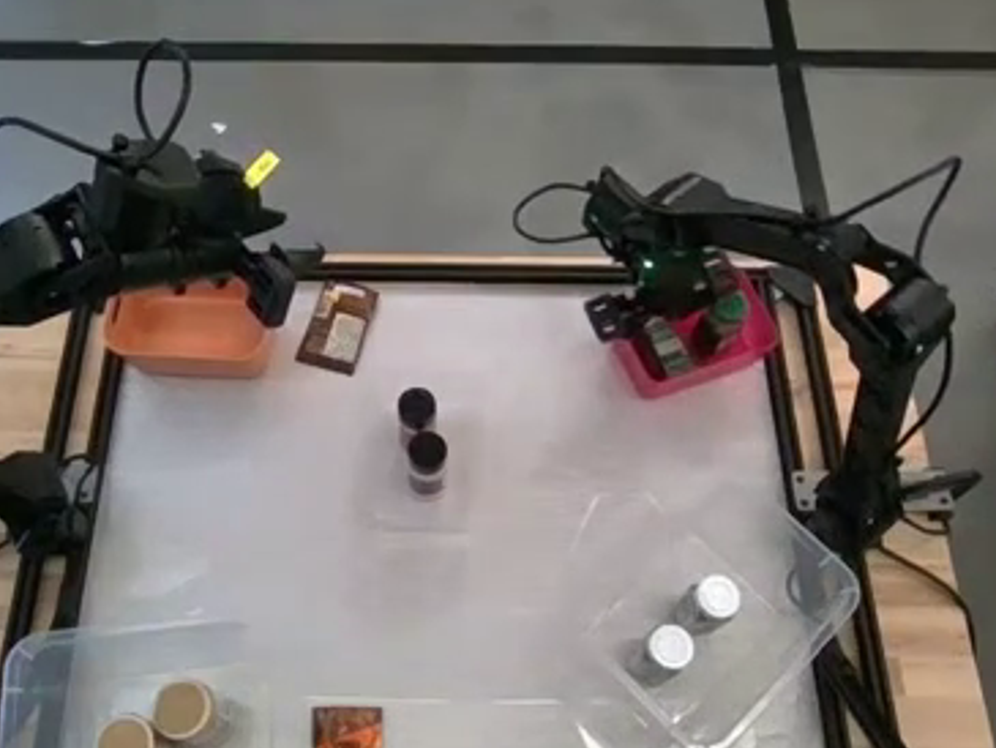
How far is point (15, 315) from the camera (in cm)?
66.2
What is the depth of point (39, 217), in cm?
66.7
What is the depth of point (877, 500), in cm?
90.8
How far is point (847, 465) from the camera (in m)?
0.890
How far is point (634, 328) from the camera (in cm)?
106.1
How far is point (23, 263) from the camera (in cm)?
64.6
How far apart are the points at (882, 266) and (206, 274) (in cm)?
59.6
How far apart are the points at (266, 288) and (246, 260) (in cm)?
5.5
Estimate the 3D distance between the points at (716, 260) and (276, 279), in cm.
56.9
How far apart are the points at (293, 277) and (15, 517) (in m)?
0.420
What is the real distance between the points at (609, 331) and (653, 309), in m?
0.056
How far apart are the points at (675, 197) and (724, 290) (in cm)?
19.6
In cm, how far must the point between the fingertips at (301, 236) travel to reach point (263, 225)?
3.9
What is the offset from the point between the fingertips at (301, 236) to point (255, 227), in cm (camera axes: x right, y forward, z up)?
-4.4, -0.2, 0.7
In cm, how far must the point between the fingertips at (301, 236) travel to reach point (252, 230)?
4.8
